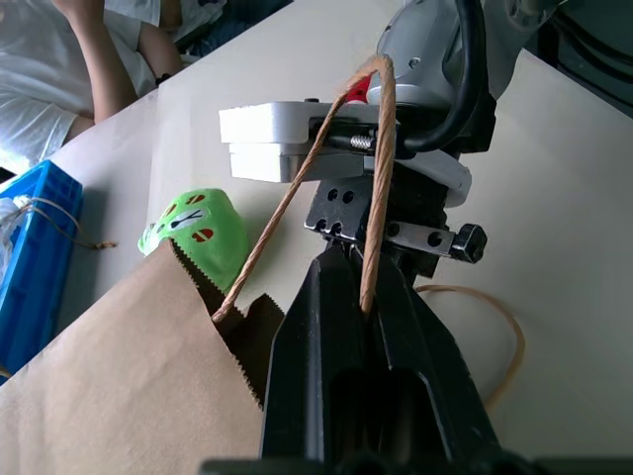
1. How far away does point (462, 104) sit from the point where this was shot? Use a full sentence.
From the lens, point (462, 104) is about 10.5 centimetres away.
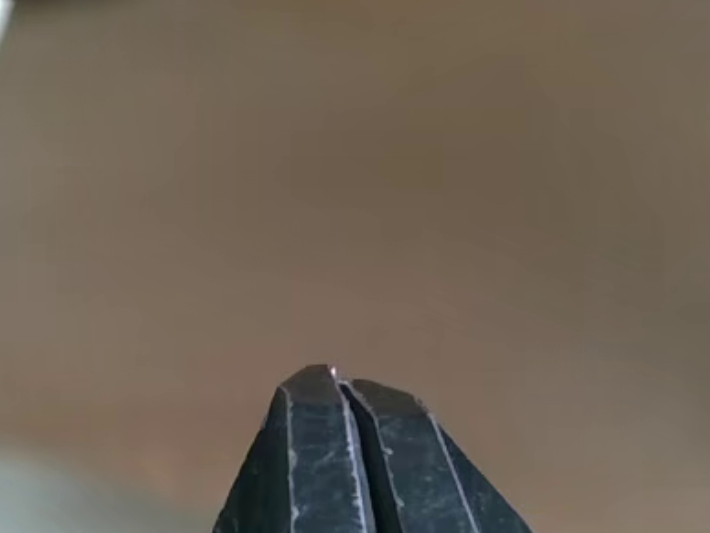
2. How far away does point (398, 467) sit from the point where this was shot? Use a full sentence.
From the lens, point (398, 467) is about 6.9 centimetres away.
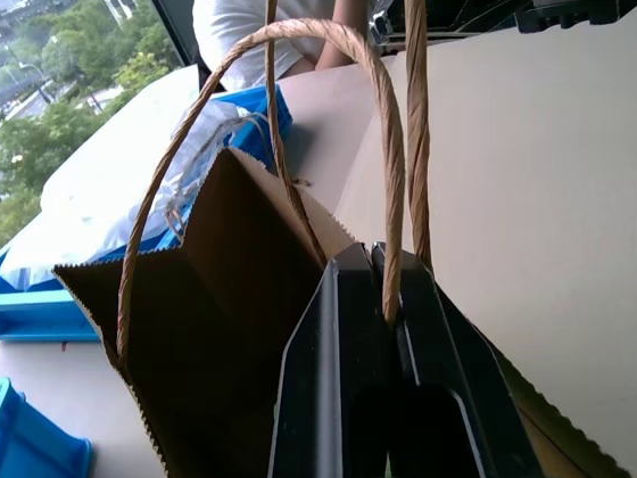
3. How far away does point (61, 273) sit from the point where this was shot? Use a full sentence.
From the lens, point (61, 273) is about 18.7 centimetres away.
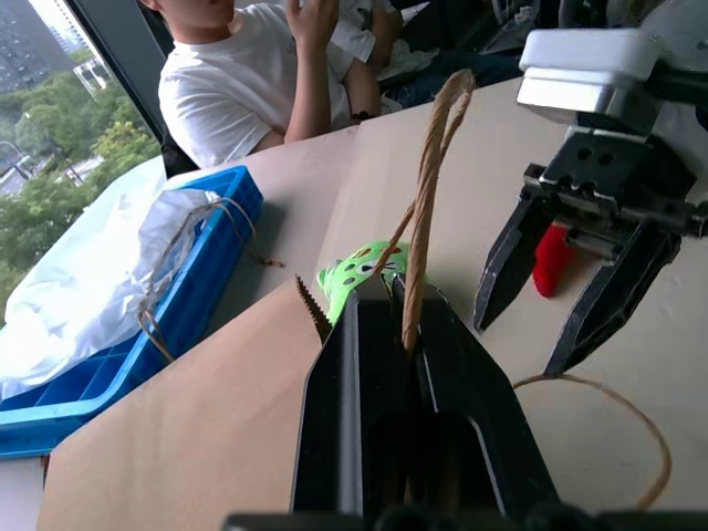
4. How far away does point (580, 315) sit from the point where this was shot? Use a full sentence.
From the lens, point (580, 315) is about 16.7 centimetres away.
